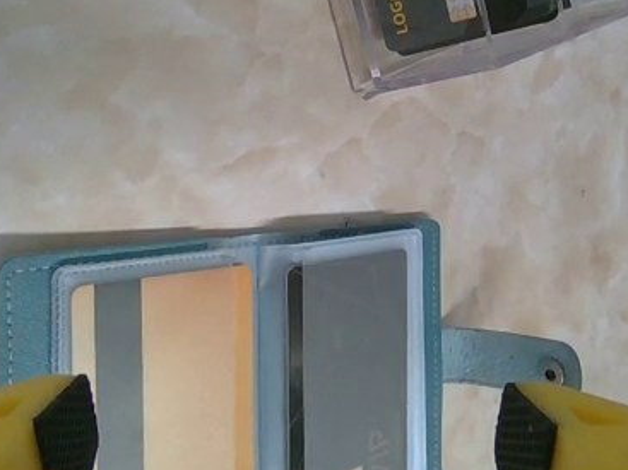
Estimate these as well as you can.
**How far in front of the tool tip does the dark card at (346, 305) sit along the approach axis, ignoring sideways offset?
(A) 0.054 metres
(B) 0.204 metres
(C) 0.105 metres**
C

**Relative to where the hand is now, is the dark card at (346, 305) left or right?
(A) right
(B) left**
A

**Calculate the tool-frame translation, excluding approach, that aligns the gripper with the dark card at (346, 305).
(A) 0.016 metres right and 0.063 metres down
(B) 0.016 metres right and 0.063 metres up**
A

